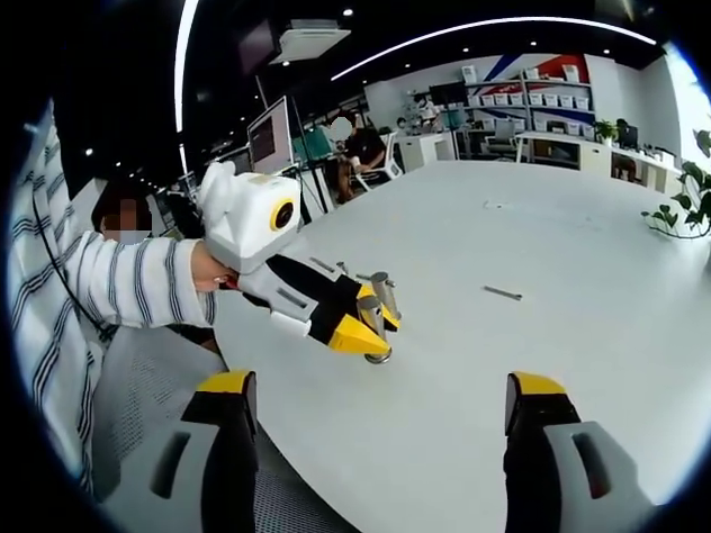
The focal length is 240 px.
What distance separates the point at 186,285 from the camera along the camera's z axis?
18.2 cm

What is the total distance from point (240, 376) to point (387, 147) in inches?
94.14

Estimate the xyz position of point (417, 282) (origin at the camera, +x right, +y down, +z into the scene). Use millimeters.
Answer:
(87, 23, 325)

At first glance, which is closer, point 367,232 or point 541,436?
point 541,436

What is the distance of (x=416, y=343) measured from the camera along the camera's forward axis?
0.24m

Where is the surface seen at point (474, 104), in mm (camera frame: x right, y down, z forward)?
(2553, -3638, 3879)

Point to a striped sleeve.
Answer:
(119, 292)

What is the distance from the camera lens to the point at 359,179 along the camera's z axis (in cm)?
223.9

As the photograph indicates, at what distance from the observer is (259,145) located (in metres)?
0.80

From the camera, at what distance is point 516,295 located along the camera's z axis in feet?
0.80

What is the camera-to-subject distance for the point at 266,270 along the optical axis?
0.18m

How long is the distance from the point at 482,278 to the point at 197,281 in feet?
1.11

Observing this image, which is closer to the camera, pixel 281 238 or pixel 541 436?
pixel 541 436

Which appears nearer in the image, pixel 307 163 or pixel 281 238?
pixel 281 238

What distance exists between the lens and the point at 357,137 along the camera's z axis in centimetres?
213.6

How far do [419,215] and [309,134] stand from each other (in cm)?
164.9

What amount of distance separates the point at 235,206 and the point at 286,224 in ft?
0.15

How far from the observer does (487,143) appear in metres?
3.91
